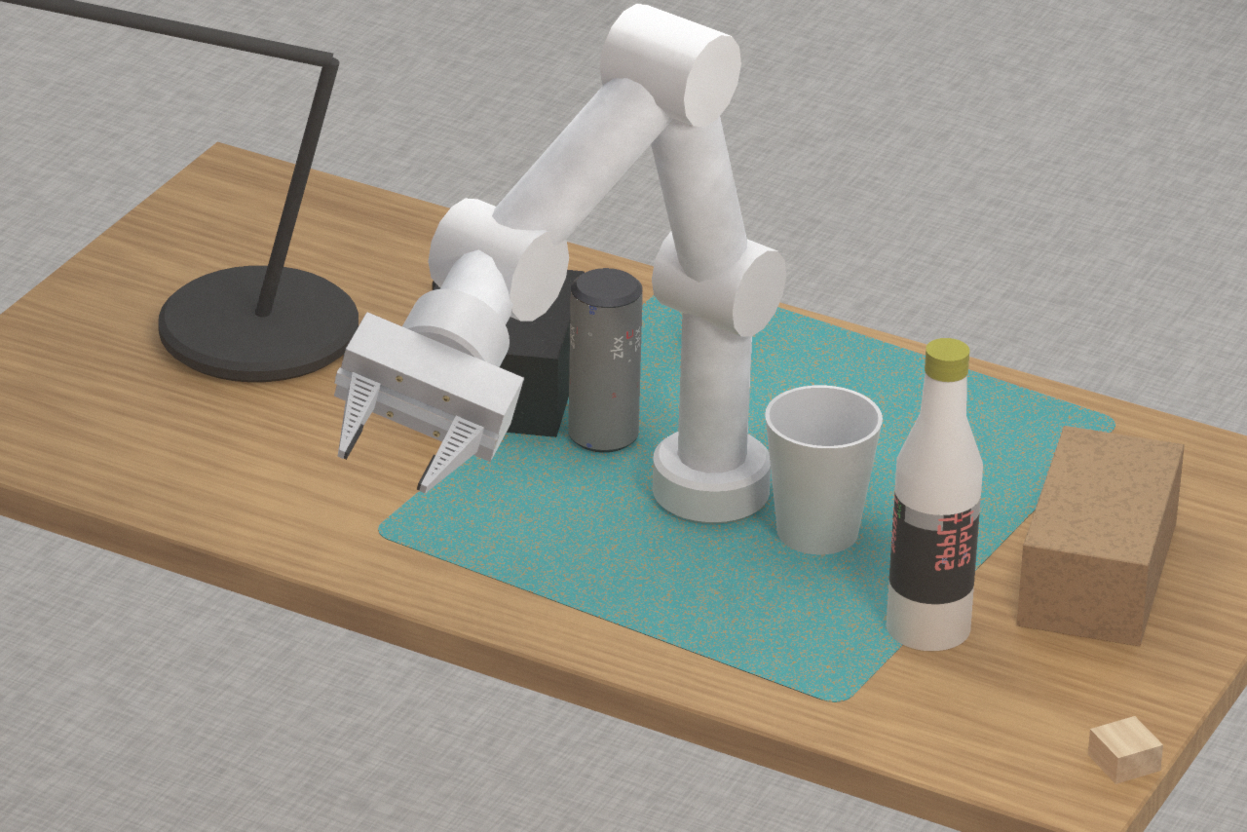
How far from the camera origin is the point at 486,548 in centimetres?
330.9

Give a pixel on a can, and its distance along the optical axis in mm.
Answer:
(605, 359), 3371 mm

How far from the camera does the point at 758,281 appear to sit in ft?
10.661

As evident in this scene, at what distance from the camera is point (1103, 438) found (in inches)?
130.77

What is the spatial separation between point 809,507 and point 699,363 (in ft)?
0.425

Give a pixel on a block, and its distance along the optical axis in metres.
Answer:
(1125,749), 3.084 metres

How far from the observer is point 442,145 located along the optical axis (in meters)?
5.621

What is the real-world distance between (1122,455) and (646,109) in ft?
1.524

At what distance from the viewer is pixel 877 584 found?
3.281 meters

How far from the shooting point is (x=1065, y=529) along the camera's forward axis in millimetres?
3221

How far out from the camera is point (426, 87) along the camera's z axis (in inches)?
226.26

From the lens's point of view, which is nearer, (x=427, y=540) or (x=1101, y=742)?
(x=1101, y=742)

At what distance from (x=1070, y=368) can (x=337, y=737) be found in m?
1.081

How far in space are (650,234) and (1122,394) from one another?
24.89 inches

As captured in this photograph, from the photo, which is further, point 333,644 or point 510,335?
point 333,644

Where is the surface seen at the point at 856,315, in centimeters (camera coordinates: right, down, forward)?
(27.1, -11.7, 530.3)

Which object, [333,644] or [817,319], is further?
[333,644]

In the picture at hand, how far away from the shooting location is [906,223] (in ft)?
17.992

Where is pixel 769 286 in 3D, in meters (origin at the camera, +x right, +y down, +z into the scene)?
(0.104, -0.092, 3.265)
